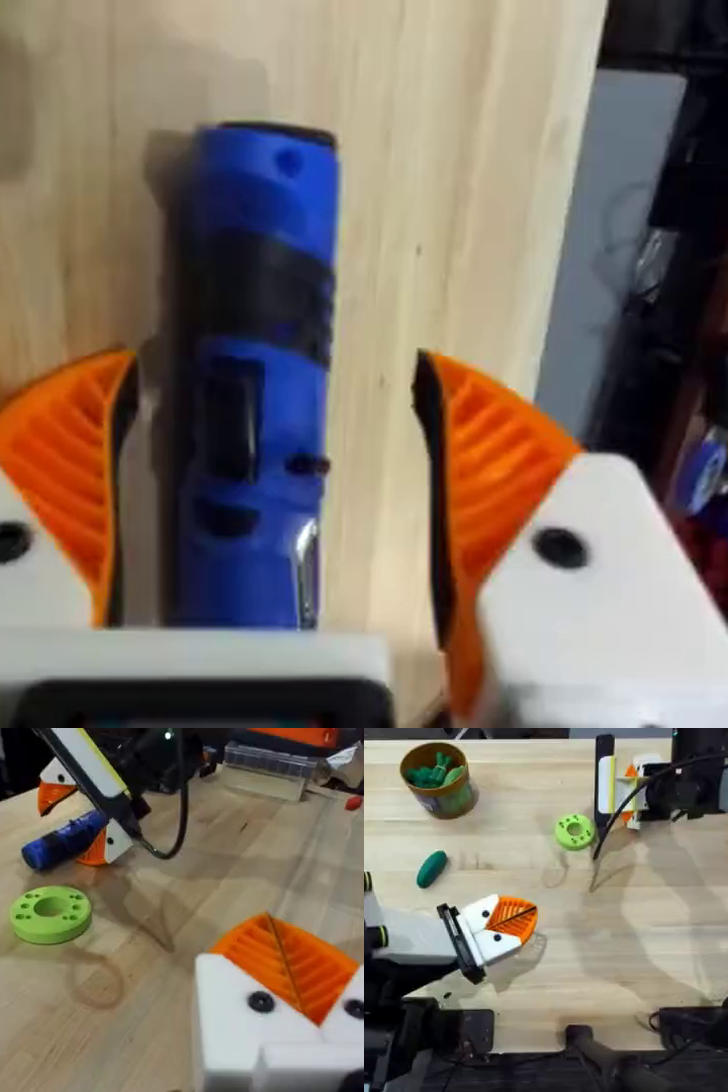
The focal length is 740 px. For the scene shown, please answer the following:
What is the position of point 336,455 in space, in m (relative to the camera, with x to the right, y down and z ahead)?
(-0.011, 0.036, 0.292)

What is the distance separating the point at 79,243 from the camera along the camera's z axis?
0.577 ft

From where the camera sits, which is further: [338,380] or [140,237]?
[338,380]

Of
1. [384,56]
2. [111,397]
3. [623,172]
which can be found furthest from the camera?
[623,172]

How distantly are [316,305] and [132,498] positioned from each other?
0.08 meters

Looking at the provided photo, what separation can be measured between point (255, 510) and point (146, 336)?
57 mm

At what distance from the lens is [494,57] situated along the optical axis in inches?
11.46

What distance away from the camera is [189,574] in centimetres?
20.9

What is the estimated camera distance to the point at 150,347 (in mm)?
203

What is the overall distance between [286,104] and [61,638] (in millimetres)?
159

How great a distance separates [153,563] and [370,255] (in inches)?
5.12

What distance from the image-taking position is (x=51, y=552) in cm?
13.5

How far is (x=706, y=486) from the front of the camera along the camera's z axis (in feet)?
4.22

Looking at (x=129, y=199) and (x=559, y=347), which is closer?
(x=129, y=199)

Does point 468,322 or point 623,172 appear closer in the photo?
point 468,322

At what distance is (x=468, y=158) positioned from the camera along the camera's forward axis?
0.981 ft

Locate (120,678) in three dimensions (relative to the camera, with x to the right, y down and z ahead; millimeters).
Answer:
(-37, 48, 109)

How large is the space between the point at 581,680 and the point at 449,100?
0.696 ft

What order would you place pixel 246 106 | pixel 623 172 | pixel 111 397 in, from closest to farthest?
1. pixel 111 397
2. pixel 246 106
3. pixel 623 172

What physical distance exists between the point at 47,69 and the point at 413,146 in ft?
0.47

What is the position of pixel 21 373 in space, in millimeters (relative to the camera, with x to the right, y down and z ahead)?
(-85, 2, 174)

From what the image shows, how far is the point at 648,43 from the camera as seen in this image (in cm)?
243.5

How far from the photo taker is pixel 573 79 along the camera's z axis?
0.35 m
